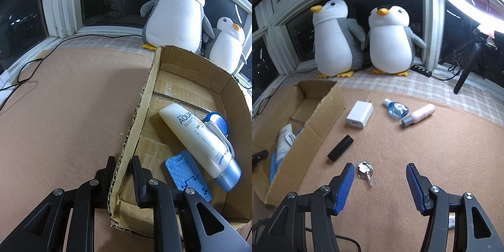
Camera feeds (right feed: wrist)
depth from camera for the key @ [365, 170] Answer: 170 mm
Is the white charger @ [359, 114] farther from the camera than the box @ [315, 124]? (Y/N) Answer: Y
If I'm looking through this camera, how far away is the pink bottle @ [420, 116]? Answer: 207 mm
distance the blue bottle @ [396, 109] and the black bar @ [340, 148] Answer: 123 mm
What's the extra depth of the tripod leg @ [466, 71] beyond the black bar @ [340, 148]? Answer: 29 mm
